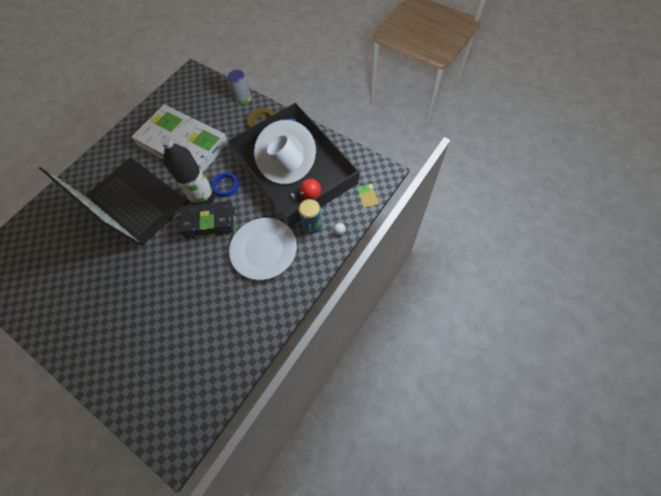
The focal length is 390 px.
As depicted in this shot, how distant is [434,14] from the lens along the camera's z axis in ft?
6.793

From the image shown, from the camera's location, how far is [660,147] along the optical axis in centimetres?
219.8

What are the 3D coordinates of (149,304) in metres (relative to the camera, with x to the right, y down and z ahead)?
(-0.583, 0.181, 1.246)

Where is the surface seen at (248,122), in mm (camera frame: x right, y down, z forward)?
(-320, -490, 1513)

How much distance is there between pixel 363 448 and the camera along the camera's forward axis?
1.641m

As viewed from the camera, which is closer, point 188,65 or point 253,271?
point 253,271

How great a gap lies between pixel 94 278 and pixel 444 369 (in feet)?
4.779

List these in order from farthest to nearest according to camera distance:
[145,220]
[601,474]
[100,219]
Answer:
[601,474] → [145,220] → [100,219]

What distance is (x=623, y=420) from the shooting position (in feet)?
5.375

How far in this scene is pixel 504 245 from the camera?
1.995 m

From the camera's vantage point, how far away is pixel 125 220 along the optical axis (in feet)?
4.484

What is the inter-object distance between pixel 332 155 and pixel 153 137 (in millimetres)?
679

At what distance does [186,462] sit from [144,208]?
2.764 ft

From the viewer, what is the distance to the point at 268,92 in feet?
8.278

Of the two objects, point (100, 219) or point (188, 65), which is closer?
point (100, 219)

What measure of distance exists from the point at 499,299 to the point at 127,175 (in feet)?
5.633

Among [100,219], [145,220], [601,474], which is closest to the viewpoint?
[100,219]

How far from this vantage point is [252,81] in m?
2.573

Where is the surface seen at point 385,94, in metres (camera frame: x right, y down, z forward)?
(0.351, -0.976, 2.465)

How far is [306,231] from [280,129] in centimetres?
39.0

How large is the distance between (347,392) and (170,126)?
4.367 feet

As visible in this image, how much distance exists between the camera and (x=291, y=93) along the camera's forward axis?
8.231 ft
